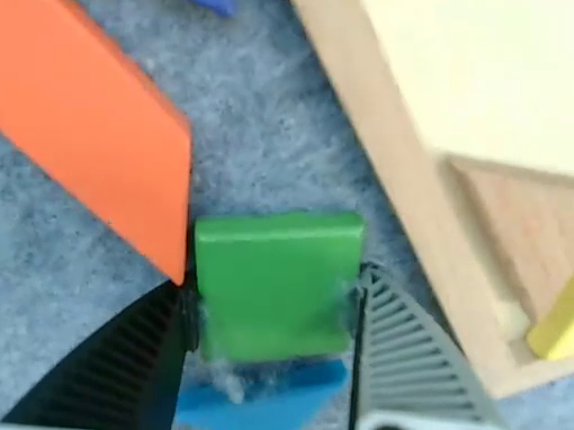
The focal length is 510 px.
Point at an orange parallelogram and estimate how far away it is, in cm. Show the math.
Pixel: (72, 101)
Endpoints: (27, 155), (128, 57)
Apparent size = sqrt((128 - 27)**2 + (155 - 57)**2) = 141 px
Actual size ~ 2.5 cm
Distance from the camera = focal length * actual size / apparent size = 510 * 2.5 / 141 = 9.0 cm
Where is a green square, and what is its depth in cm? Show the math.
Pixel: (275, 274)
Endpoints: (199, 291), (353, 283)
Apparent size = sqrt((353 - 199)**2 + (291 - 283)**2) = 154 px
Actual size ~ 3.2 cm
Distance from the camera = focal length * actual size / apparent size = 510 * 3.2 / 154 = 10.6 cm
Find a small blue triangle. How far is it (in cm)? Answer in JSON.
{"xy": [270, 419], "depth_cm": 12.6}
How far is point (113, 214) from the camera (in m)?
0.10
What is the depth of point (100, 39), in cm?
8.3
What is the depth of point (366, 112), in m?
0.09
